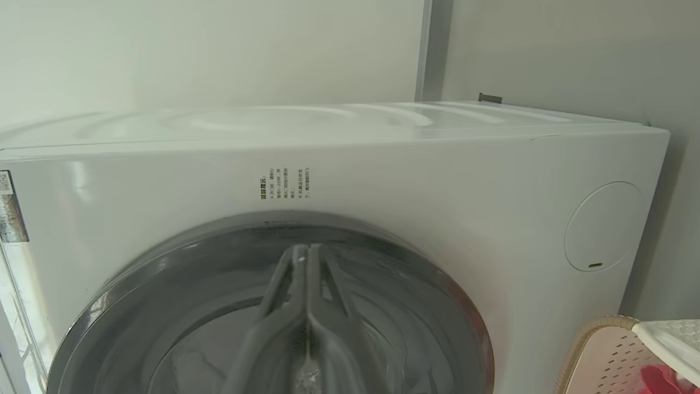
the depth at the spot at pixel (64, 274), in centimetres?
It's 35.5 centimetres away.
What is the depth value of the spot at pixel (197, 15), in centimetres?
It's 89.8 centimetres away.
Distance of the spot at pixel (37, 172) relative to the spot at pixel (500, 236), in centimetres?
Best guess: 45.9 centimetres.
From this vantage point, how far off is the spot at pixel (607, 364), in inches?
I'd say 16.6 inches.
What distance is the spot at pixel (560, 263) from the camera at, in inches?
Looks like 18.6 inches.
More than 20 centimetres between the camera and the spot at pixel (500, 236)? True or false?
True
